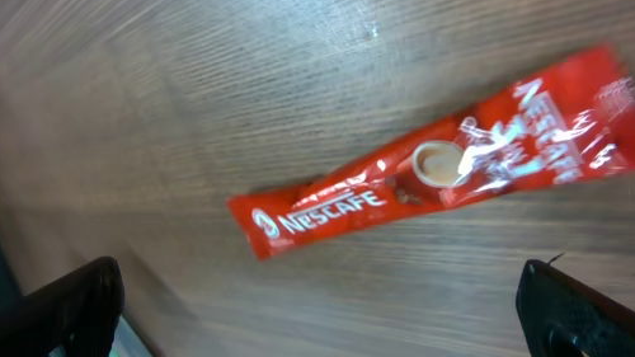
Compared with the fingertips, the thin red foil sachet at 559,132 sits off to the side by 6.7 centimetres right.
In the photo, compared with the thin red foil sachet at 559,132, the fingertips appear lower.
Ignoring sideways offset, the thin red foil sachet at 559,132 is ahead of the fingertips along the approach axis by 3.2 centimetres.
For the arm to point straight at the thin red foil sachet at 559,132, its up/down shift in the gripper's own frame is 2.2 centimetres up.
